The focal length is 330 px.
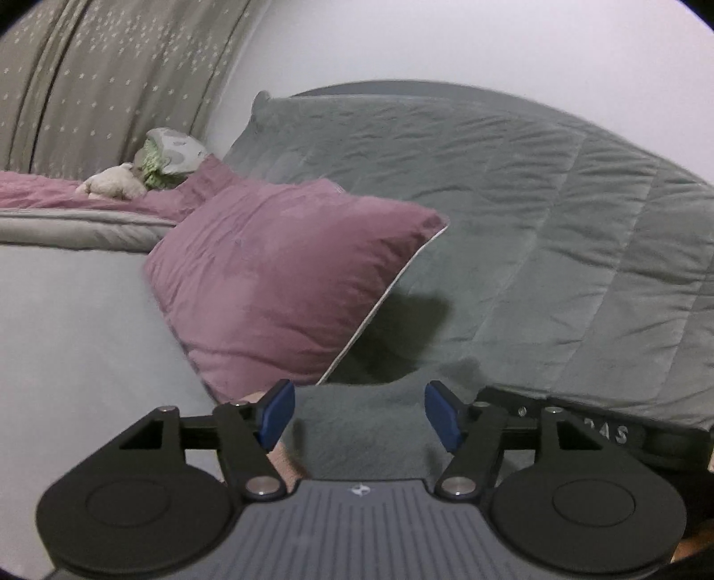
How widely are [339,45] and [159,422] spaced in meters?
1.408

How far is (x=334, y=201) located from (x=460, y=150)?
0.288 meters

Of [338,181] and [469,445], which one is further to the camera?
[338,181]

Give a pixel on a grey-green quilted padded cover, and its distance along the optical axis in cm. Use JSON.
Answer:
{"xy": [558, 232], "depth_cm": 41.9}

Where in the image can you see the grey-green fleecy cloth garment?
[366,428]

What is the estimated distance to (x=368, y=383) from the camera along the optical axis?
54.2 cm

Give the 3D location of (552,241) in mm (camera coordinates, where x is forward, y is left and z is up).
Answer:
(424, -285, 101)

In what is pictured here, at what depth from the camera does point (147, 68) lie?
1.347 metres

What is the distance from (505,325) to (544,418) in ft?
1.231

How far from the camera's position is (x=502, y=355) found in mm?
418

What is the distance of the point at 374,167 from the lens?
683 millimetres

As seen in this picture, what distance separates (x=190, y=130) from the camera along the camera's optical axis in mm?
1838

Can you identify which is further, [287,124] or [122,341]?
[287,124]

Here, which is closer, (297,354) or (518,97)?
(297,354)

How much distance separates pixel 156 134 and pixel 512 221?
77.97 inches

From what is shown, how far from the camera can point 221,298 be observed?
441 millimetres

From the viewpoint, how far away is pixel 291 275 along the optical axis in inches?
15.83

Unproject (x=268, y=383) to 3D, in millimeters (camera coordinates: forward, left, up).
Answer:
(389, 110, -89)

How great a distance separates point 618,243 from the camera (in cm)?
35.7
